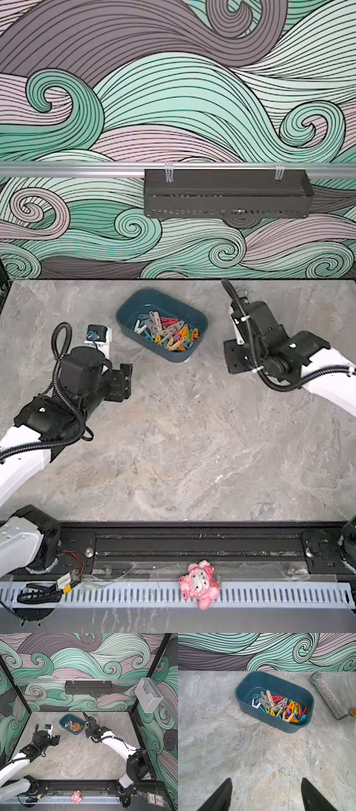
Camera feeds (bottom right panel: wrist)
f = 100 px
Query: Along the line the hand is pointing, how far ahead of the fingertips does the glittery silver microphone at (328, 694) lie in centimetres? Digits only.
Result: 35.4
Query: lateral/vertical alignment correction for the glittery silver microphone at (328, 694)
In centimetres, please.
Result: 25.3 to the right and 0.2 up
